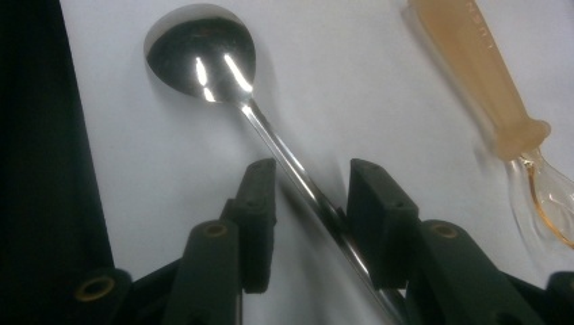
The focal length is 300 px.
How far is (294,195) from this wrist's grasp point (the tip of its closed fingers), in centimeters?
0.9

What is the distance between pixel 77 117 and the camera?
0.110 m

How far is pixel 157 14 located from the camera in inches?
4.59

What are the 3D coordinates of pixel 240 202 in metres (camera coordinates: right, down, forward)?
(-0.011, 0.010, 0.072)

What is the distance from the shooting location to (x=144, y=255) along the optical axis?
105 mm

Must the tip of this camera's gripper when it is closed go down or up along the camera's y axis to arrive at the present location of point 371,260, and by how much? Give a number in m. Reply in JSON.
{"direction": "down", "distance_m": 0.019}

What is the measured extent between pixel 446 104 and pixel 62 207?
0.156 meters

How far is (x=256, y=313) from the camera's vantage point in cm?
10.7

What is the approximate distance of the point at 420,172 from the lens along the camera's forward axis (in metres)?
0.121

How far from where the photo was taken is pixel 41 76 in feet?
0.360

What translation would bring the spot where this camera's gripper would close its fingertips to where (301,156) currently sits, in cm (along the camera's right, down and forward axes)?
(-0.3, -0.9, 0.4)

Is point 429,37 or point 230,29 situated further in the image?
point 429,37

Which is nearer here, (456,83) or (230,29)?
(230,29)

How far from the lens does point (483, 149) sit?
12.5cm

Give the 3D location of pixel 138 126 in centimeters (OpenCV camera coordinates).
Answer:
(-5.6, -1.4, 11.1)

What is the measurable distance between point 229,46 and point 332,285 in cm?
9.5

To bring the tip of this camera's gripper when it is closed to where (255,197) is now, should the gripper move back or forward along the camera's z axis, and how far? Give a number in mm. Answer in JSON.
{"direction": "back", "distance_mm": 38}

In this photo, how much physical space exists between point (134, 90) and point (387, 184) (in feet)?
0.320

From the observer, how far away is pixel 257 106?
0.383ft

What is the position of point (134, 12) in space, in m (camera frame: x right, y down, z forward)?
(-0.060, -0.059, 0.116)

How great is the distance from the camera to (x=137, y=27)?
4.53 inches

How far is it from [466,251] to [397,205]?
0.66 inches

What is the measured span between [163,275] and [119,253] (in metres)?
0.055

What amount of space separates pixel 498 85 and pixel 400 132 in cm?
4.4

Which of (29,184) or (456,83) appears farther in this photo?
(456,83)
